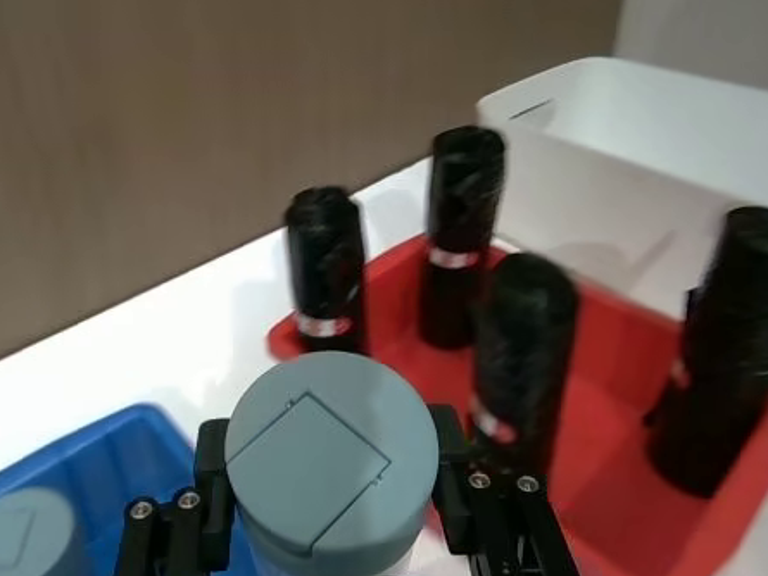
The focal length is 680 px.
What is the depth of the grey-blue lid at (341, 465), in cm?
16.3
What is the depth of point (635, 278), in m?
0.505
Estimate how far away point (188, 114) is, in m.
0.531
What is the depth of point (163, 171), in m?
0.534
